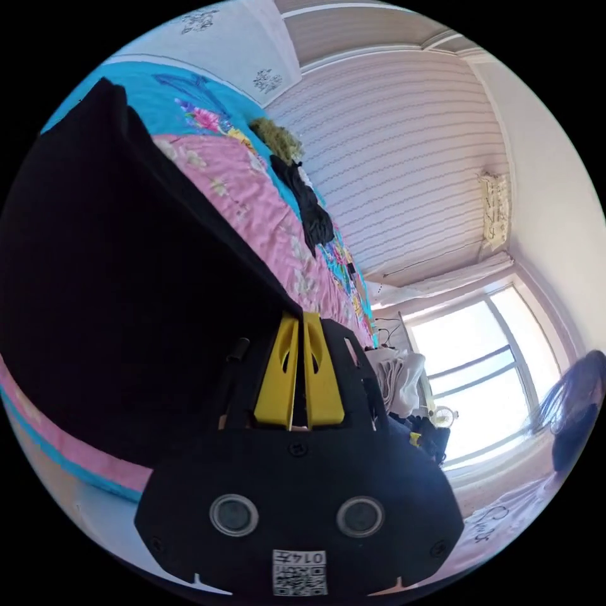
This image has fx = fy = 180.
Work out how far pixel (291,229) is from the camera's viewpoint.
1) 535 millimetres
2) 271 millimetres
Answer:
1
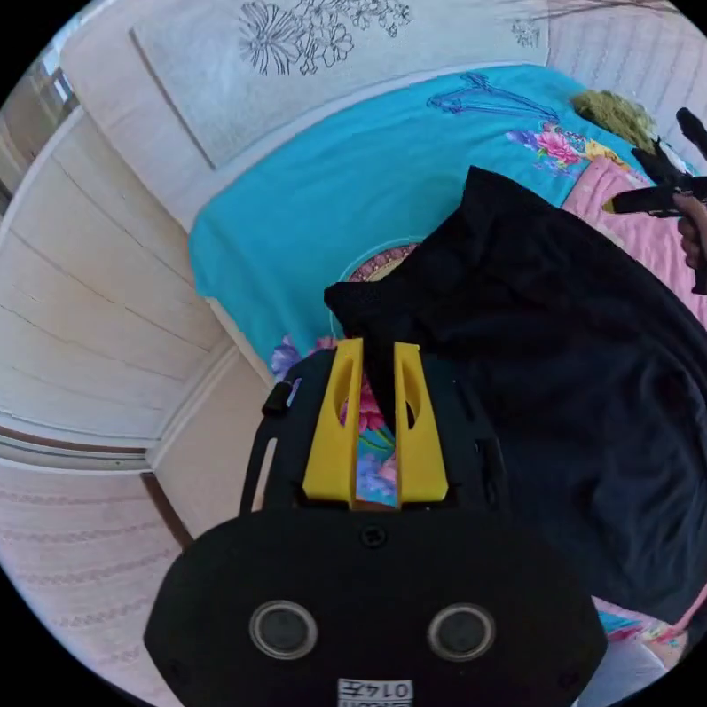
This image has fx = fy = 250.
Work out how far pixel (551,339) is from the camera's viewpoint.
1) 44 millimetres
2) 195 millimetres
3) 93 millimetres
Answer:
2
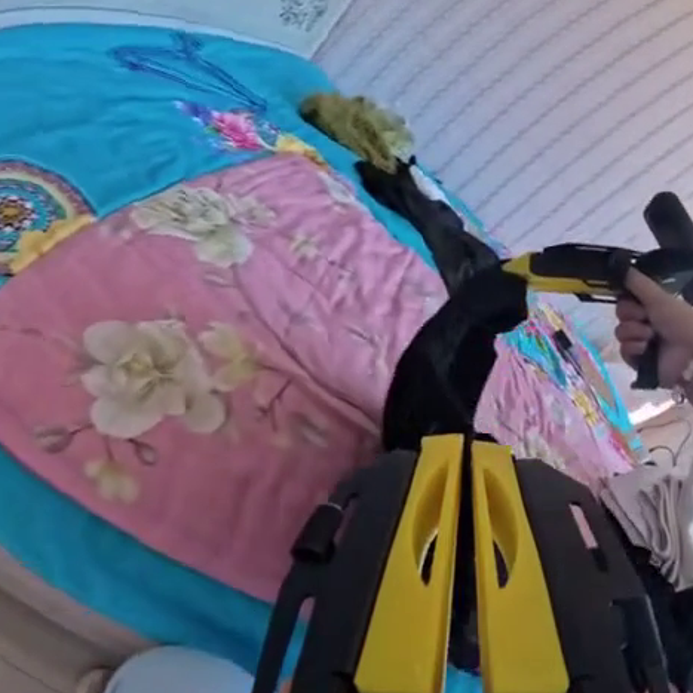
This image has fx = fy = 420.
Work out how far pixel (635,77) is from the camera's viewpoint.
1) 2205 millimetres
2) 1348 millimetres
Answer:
2
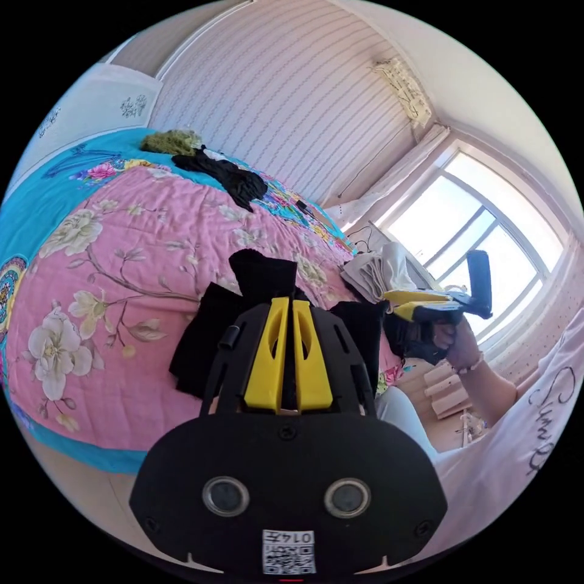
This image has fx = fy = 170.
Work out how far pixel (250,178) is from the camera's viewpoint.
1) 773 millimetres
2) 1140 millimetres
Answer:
1
